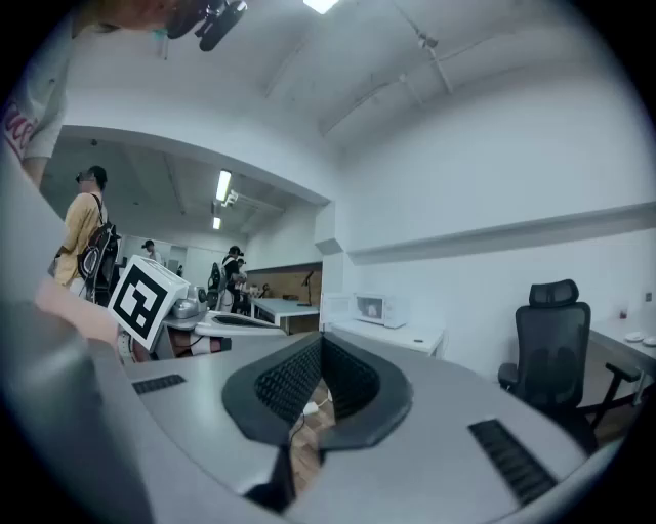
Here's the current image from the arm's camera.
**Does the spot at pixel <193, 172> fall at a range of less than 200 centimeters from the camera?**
no

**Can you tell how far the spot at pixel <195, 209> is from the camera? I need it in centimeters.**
445.7 centimeters

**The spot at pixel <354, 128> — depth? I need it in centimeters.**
177.6 centimeters

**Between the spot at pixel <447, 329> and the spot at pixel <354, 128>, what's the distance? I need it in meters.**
2.585 meters

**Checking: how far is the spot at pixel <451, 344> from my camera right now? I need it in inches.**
37.9 inches

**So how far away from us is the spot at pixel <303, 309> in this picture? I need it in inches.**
79.7 inches

